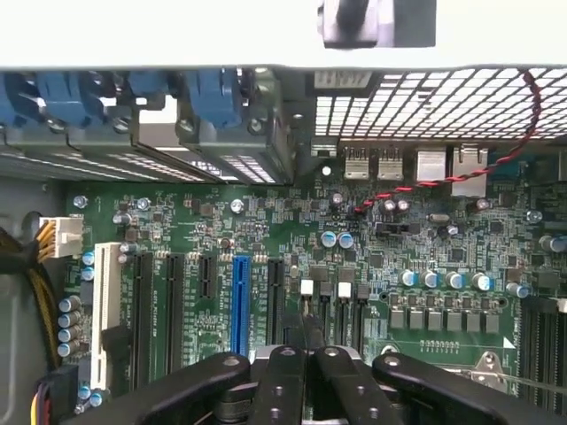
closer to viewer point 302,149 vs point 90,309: point 302,149
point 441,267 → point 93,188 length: 9 inches
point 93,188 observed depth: 9 inches
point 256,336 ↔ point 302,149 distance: 4 inches
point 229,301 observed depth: 8 inches
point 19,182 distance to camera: 8 inches
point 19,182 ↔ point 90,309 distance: 3 inches
